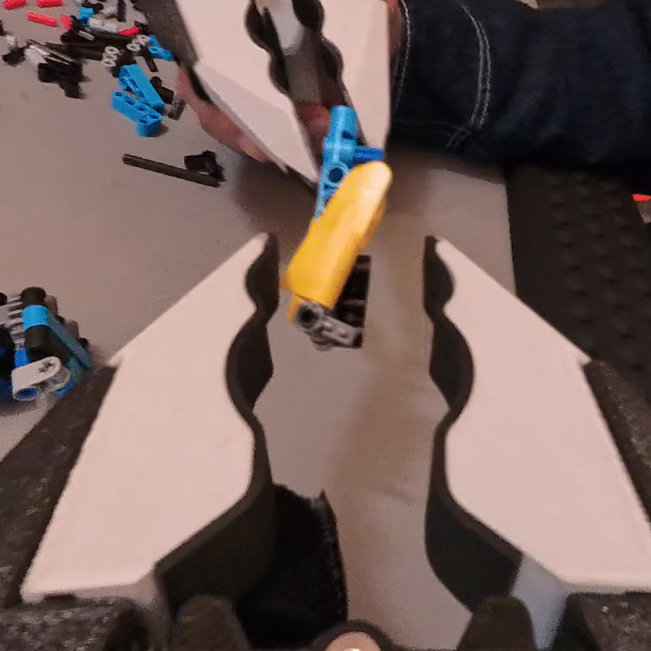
closer: the dark denim sleeve at (x=639, y=64) or point (x=315, y=557): point (x=315, y=557)
spatial distance the dark denim sleeve at (x=639, y=64) to point (x=315, y=557): 370 millimeters
depth separation point (x=210, y=593) to point (x=403, y=542): 137 millimeters
point (x=482, y=302) camera distance: 106 millimeters
camera-to-point (x=398, y=575) distance: 200 millimeters
